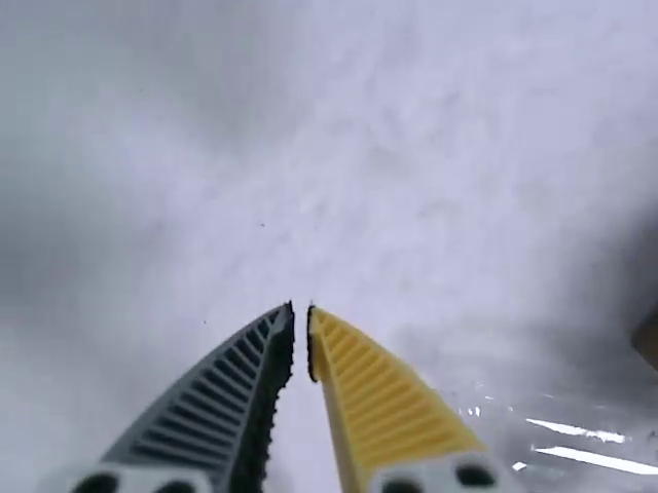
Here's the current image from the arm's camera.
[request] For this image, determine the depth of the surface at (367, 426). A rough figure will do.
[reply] Close to 9 cm.
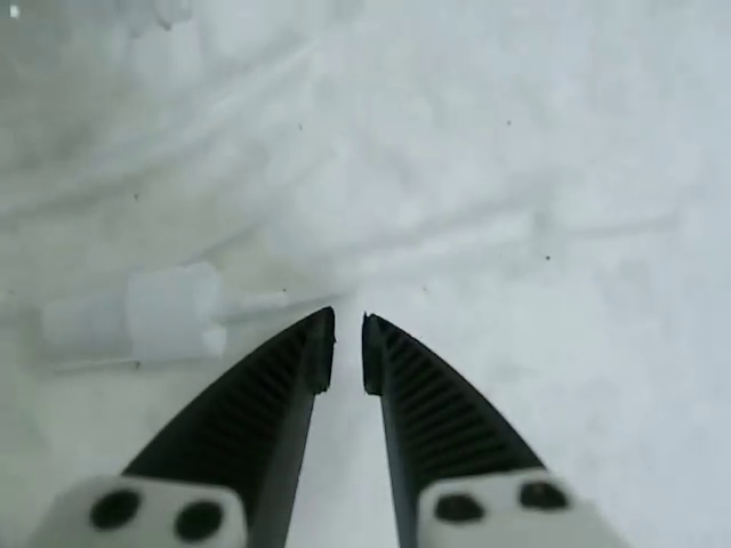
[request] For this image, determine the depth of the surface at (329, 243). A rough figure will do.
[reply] Close to 16 cm.
